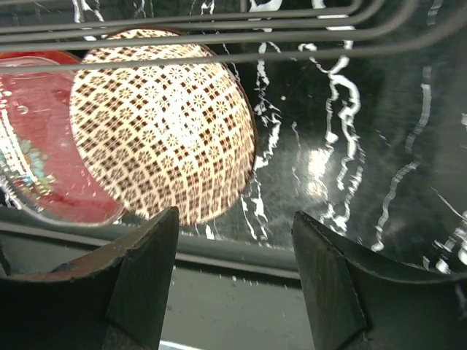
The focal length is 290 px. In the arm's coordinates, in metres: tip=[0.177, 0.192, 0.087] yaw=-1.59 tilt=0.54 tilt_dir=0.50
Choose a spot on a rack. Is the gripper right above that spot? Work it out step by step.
Rack: at (302, 25)
Going straight down, the gripper lands at: (263, 163)
Gap right in the picture ≈ 0.023 m
Gap up in the picture ≈ 0.093 m
Picture right, in the arm's axes = (cos(yaw), sin(yaw)) = (cos(-1.59), sin(-1.59)) = (-0.019, -1.000)
Picture up, in the arm's axes = (-sin(yaw), cos(yaw)) = (1.000, -0.019)
Move = gap right · picture right + gap up · picture up = 0.023 · (-0.019, -1.000) + 0.093 · (1.000, -0.019) = (0.093, -0.025) m
Target = tip + move = (0.177, 0.192) + (0.093, -0.025) = (0.270, 0.167) m
Distance to move = √(0.093² + (-0.025)²) = 0.096 m
Lined up (within 0.02 m)? 0.096 ≥ 0.02, so no
